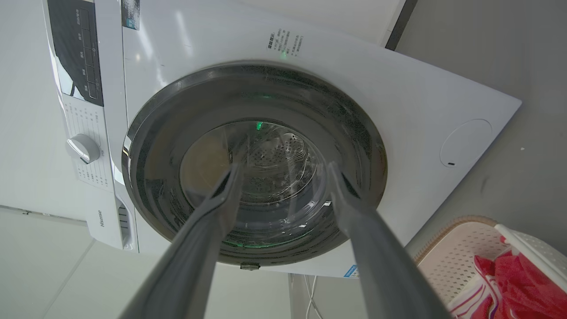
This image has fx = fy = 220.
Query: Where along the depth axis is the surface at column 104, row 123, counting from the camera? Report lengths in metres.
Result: 0.409 metres
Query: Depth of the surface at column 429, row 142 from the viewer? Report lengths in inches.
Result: 16.8 inches
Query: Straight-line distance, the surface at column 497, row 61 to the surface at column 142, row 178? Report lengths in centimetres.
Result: 79.1 centimetres
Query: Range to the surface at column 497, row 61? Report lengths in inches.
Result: 18.4 inches
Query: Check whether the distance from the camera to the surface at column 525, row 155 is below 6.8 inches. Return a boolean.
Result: False
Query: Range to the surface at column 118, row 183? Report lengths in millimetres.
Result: 462 millimetres
